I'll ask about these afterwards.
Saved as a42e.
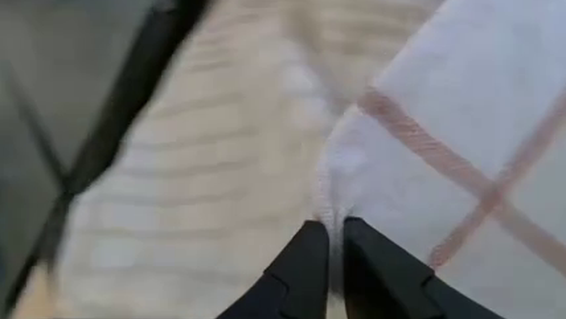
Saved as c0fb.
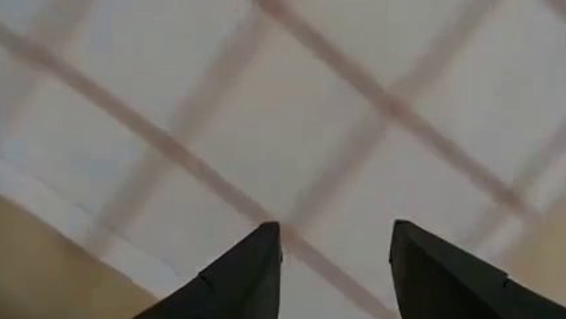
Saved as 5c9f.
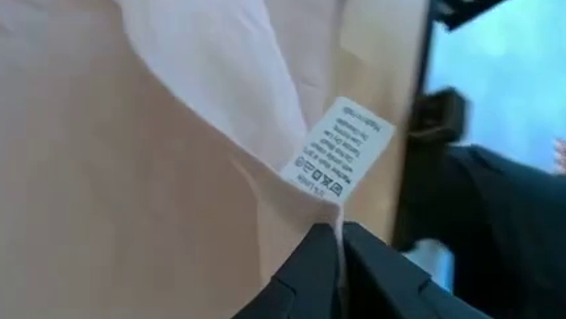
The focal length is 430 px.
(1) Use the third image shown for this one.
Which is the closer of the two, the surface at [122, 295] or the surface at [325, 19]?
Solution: surface at [122, 295]
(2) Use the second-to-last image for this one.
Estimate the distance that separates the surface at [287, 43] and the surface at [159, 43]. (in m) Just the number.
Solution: 0.047
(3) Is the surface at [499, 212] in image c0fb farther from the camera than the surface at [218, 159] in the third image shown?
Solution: no
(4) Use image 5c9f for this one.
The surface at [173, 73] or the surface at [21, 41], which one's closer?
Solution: surface at [21, 41]
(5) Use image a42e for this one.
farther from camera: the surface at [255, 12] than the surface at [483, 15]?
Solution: yes
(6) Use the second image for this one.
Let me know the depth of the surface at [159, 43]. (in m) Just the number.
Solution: 0.159
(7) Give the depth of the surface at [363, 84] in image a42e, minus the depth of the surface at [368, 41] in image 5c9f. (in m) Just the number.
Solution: -0.260
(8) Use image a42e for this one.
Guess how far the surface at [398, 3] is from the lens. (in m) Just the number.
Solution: 0.161
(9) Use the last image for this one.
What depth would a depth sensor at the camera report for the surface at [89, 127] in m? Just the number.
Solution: 0.263
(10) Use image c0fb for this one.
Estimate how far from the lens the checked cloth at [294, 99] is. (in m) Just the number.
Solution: 0.164
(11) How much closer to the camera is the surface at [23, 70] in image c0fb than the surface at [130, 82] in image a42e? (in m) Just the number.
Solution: 0.145
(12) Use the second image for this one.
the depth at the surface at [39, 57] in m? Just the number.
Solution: 0.160
